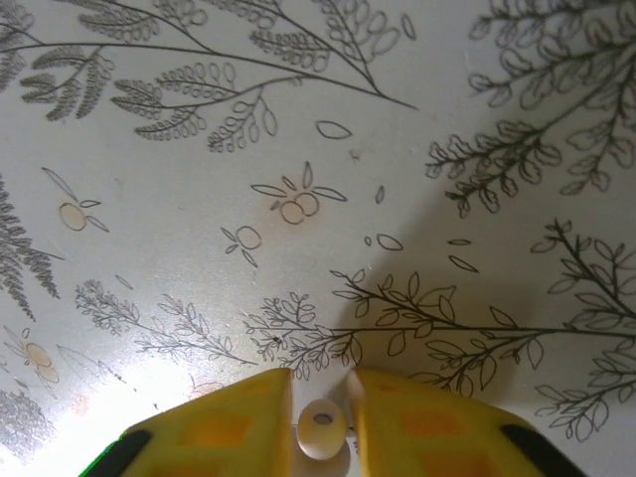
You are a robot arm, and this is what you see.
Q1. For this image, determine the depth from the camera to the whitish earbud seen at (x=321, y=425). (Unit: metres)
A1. 0.087 m.

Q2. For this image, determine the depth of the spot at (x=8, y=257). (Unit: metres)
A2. 0.118 m.

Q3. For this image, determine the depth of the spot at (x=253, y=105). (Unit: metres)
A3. 0.073 m.

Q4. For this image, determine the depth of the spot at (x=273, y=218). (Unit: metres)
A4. 0.081 m.

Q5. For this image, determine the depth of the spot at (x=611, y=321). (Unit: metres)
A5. 0.067 m.

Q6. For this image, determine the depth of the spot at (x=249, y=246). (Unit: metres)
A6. 0.086 m.

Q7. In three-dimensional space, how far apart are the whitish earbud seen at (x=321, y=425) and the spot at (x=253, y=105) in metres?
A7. 0.070 m.

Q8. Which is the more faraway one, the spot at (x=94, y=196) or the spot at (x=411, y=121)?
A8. The spot at (x=94, y=196).

